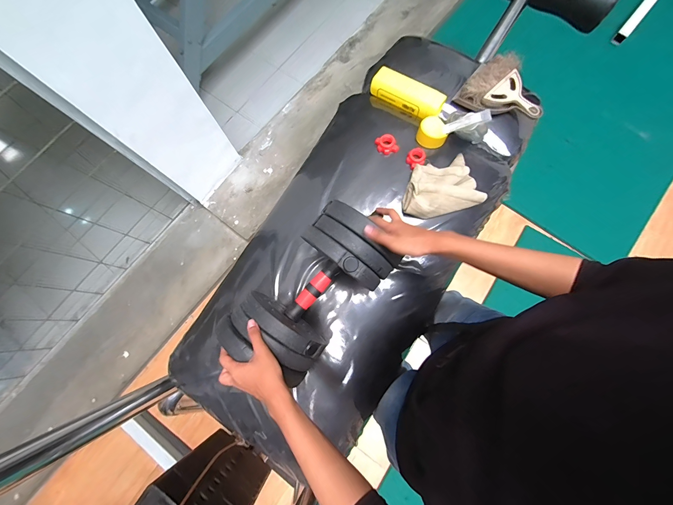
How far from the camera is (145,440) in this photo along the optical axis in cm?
110.9

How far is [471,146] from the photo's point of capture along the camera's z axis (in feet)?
2.303

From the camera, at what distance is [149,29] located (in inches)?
29.19

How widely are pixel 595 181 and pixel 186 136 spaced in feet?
5.953

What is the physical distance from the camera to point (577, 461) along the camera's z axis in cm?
18.9

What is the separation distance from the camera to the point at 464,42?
124.8cm

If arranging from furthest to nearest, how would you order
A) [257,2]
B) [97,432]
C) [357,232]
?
[257,2], [97,432], [357,232]

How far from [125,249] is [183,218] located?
0.972ft

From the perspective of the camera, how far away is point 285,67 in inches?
75.38

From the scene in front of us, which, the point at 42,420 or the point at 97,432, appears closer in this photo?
the point at 97,432

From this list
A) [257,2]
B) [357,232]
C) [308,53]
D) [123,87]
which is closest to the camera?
[357,232]

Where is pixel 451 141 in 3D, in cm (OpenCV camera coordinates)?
(27.5, -26.6, 70.0)

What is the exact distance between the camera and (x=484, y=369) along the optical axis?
272 mm

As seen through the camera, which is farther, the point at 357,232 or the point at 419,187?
the point at 419,187

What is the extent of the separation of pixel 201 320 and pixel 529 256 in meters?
0.668

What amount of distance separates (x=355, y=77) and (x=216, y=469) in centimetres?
162.7

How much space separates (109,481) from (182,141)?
133.3 cm

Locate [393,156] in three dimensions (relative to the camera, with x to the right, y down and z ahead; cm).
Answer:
(13.2, -22.2, 67.6)

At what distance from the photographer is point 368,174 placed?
683 mm

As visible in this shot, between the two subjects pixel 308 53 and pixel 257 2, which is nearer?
pixel 257 2

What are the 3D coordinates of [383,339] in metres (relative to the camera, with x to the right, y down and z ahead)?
(0.099, 0.186, 0.623)

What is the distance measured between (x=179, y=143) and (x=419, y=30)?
134.3 centimetres

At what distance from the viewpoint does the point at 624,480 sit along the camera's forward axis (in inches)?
6.97
